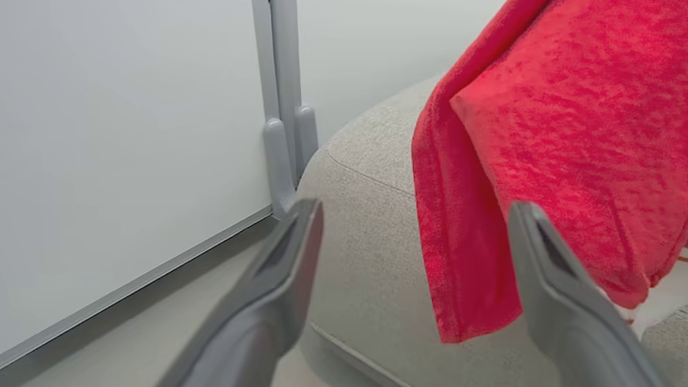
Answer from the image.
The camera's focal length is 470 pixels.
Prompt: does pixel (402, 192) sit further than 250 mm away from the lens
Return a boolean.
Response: true

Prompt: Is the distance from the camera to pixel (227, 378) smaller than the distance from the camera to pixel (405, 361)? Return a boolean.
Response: true

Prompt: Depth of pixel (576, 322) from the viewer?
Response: From where the picture was taken, pixel (576, 322) is about 71 mm away.

